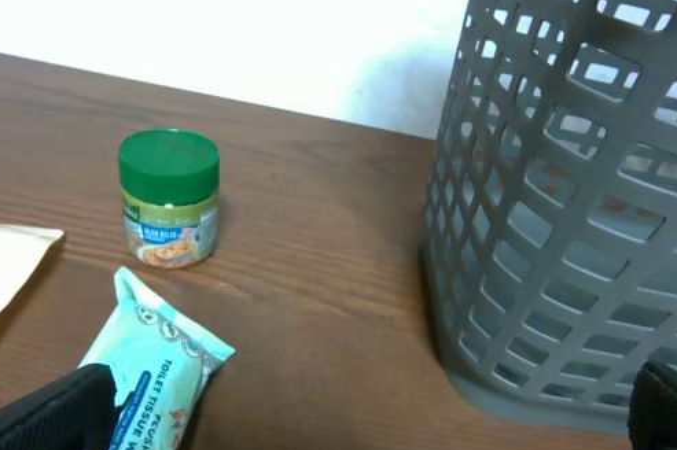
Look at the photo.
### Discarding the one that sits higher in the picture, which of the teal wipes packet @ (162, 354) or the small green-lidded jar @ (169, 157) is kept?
The teal wipes packet.

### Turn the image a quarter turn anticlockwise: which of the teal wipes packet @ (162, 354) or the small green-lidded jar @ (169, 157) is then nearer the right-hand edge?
The teal wipes packet.

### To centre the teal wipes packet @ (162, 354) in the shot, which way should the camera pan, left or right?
Left.

